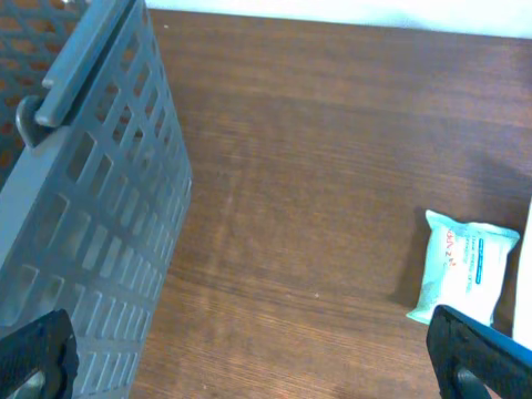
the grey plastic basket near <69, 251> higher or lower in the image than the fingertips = higher
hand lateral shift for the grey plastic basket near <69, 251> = left 9.1 centimeters
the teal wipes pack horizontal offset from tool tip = right 20.5 centimeters
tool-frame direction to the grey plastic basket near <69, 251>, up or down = down
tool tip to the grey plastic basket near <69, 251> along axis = 7.9 centimeters
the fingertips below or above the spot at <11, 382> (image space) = above
